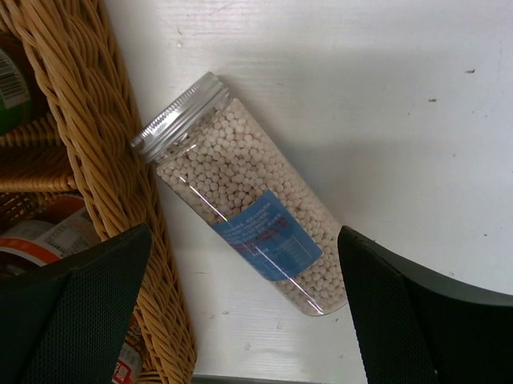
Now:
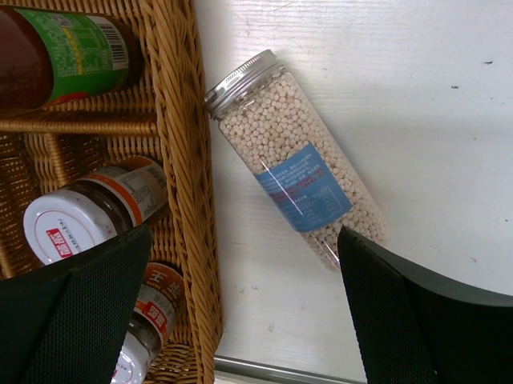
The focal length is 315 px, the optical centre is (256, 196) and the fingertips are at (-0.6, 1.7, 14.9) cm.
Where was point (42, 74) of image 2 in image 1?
out of view
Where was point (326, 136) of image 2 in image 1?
[287, 173]
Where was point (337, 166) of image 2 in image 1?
[303, 209]
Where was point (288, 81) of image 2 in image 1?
[236, 112]
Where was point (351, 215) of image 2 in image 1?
[322, 261]
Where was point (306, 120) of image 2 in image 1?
[261, 161]
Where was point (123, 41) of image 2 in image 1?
[14, 66]
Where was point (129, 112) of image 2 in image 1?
[48, 146]
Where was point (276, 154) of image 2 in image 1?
[229, 201]
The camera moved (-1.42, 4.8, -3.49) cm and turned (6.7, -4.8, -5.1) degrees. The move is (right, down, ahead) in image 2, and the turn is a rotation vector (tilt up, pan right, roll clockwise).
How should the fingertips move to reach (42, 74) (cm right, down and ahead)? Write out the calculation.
In image 1: out of view, so can't triangulate
Estimated depth ~ 15.9 cm
Right of the camera ~ -11.0 cm
Down from the camera ~ -6.3 cm
From the fingertips = (right, down, depth) - fingertips = (-11.0, -6.3, 15.9) - (-0.6, 1.7, 14.9) = (-10.4, -8.0, 1.0) cm
Is that point where the fingertips would close? no
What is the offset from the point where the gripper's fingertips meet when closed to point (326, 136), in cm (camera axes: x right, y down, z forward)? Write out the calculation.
In image 1: (287, 173)
Lens distortion: small
Corrected for the turn = (287, 173) rotated by (-6.7, 4.8, 5.1) degrees = (314, 214)
Parallax in y = 214 - 136 = 78 px
Pixels from centre = 214 - 196 = 18 px
Depth = (focal length * move down - pixels from centre * move ahead) / parallax = (315 * 4.8 - 18 * (-3.49)) / 78 = (1512 - (-62.82)) / 78 = 1574.82 / 78 = 20.2 cm
Right of the camera = (x - centre x) * depth / focal length = (326 - 256) * 20.2 / 315 = 4.5 cm
Down from the camera = (y - centre y) * depth / focal length = (136 - 196) * 20.2 / 315 = -3.8 cm
From the fingertips = (right, down, depth) - fingertips = (4.5, -3.8, 20.2) - (-0.6, 1.7, 14.9) = (5.1, -5.5, 5.3) cm
Is that point where the fingertips would close? no
